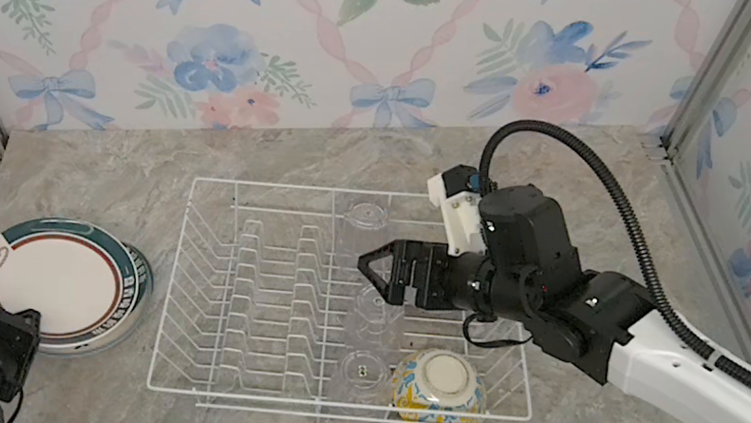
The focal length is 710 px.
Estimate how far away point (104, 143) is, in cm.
122.6
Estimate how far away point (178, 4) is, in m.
1.060
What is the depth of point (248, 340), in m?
0.967
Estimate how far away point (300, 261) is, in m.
0.995
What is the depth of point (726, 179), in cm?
112.1
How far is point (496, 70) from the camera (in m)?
1.155
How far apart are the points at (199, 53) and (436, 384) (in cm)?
62.3
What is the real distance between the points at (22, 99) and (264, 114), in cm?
41.0
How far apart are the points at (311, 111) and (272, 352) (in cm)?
44.7
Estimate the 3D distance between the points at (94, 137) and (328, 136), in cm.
40.5
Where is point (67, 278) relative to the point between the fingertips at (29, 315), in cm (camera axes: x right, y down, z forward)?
2.6, -3.9, 6.8
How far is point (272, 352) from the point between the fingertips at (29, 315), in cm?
31.9
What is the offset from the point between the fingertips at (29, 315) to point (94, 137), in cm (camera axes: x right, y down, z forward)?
-1.7, -25.8, 34.4
